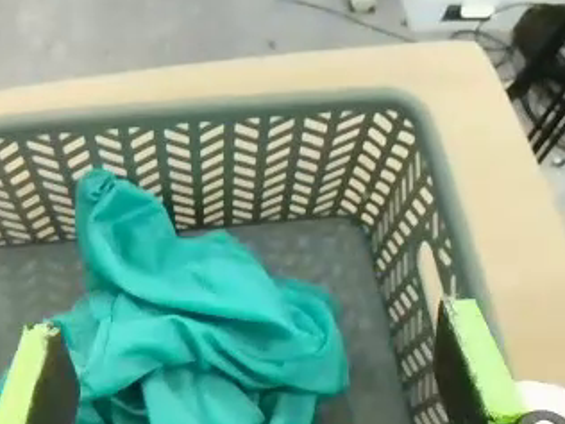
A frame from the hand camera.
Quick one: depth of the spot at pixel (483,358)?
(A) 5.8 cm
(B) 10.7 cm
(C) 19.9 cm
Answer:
B
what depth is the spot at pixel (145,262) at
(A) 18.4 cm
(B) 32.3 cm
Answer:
B
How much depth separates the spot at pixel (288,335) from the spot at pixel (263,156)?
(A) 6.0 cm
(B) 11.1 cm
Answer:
A
